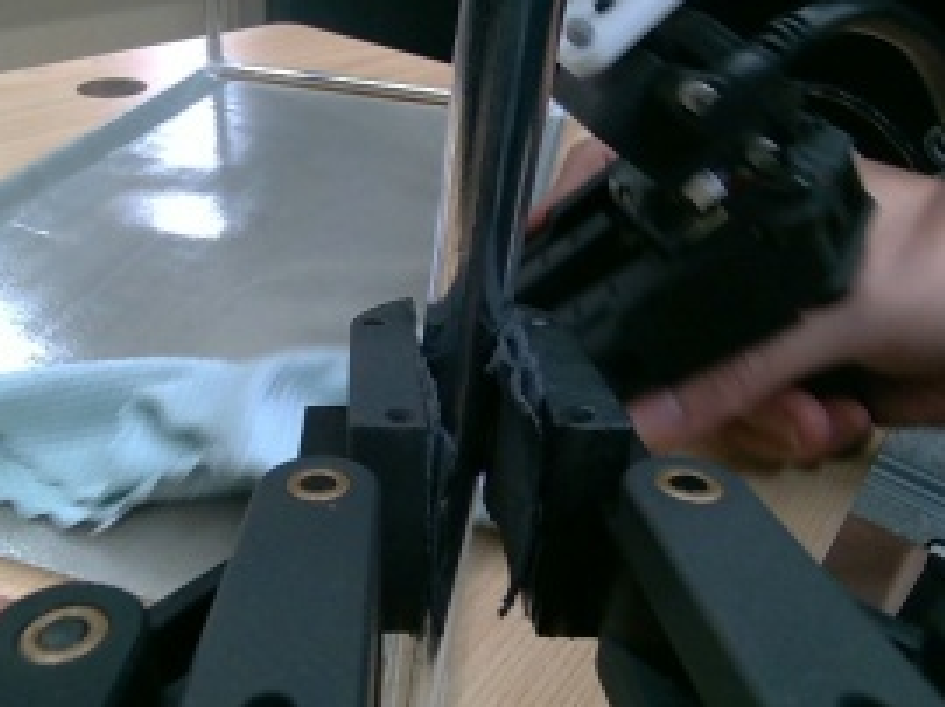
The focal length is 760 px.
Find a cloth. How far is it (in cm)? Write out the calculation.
Position in the image: (75, 442)
Endpoints: (117, 363), (129, 510)
Size in the image = sqrt((129 - 117)**2 + (510 - 363)**2) = 147 px
Real size ~ 4.4 cm
Depth = focal length * real size / size in the image = 760 * 4.4 / 147 = 22.7 cm
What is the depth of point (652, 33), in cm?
15.1
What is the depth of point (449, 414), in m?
0.096
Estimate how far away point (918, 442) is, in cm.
126.6
